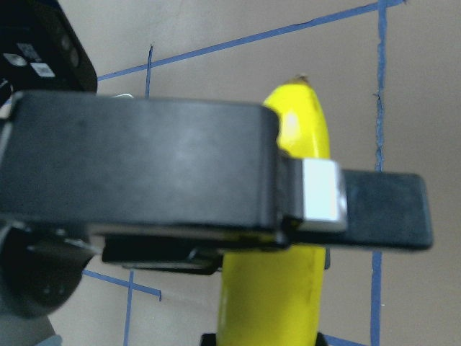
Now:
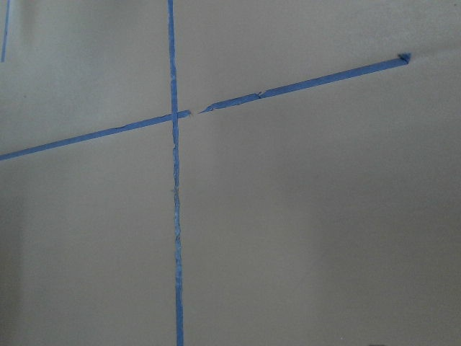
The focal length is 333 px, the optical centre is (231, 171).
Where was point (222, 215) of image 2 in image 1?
[449, 124]
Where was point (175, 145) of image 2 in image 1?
[381, 41]
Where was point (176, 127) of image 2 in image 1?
[383, 19]
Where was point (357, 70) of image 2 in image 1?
out of view
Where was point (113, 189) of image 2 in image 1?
hidden
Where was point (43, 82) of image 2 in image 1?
out of view
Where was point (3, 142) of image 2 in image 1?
[161, 47]
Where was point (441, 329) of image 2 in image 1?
out of view
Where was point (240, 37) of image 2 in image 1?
out of view
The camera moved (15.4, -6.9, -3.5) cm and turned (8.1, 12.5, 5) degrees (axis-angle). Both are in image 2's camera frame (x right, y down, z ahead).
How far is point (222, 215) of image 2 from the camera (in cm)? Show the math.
In image 1: (449, 124)
Lens distortion: small
Without the rotation = (449, 124) rotated by (-8.1, -12.5, -5) degrees = (353, 160)
Shift in x = 353 - 222 = 131 px
Pixels from centre = 353 - 231 = 122 px
Depth = (focal length * move right - pixels from centre * move ahead) / shift = (333 * 15.4 - 122 * (-3.5)) / 131 = (5128.2 - (-427)) / 131 = 5555.2 / 131 = 42.4 cm
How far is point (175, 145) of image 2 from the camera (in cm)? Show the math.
In image 1: (381, 41)
Lens distortion: small
Without the rotation = (381, 41) rotated by (-8.1, -12.5, -5) degrees = (287, 91)
Shift in x = 287 - 175 = 112 px
Pixels from centre = 287 - 231 = 56 px
Depth = (focal length * move right - pixels from centre * move ahead) / shift = (333 * 15.4 - 56 * (-3.5)) / 112 = (5128.2 - (-196)) / 112 = 5324.2 / 112 = 47.5 cm
